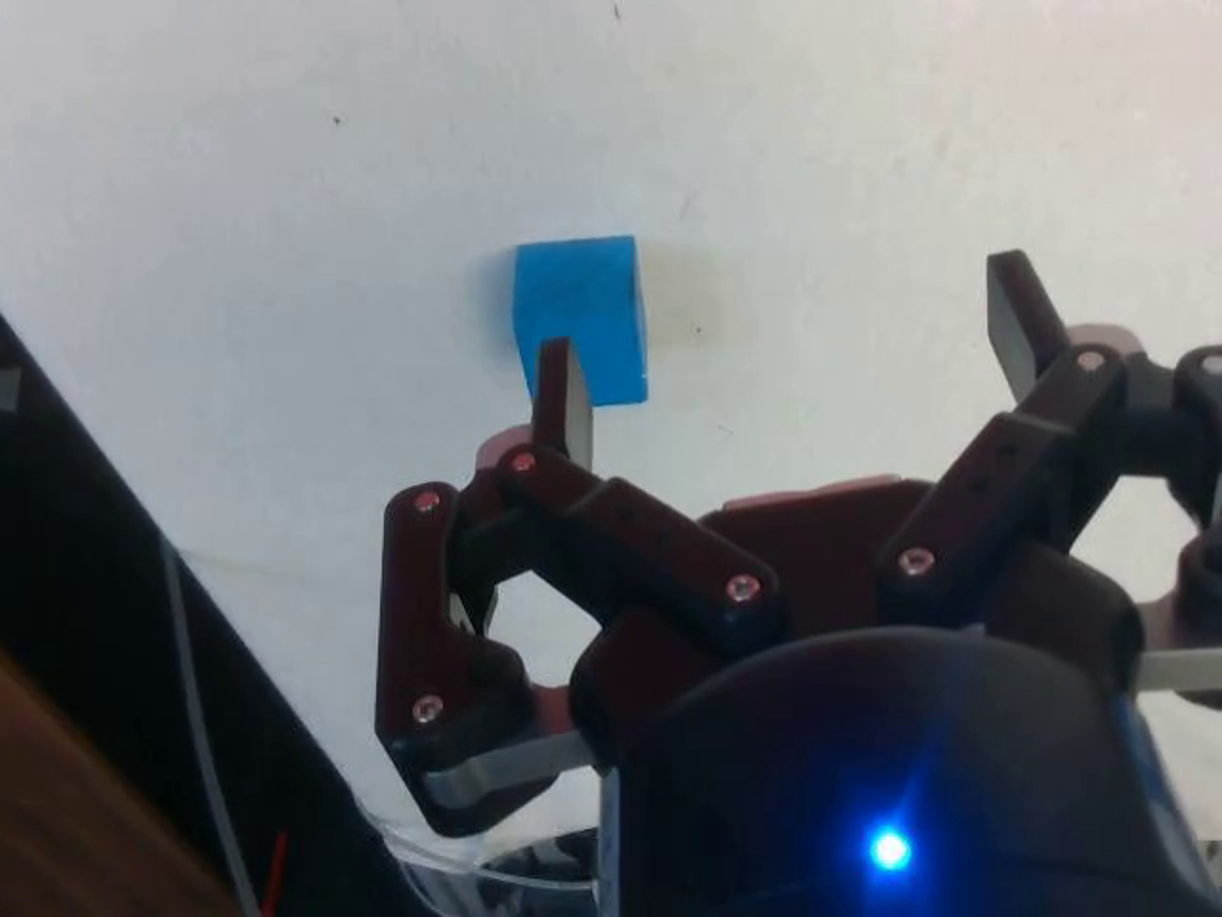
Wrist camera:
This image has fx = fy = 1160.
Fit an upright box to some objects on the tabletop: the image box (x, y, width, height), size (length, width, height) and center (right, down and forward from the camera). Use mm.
blue cube: [514, 237, 133, 168]; [51, 47, 51]; [-11, -58, 480] mm

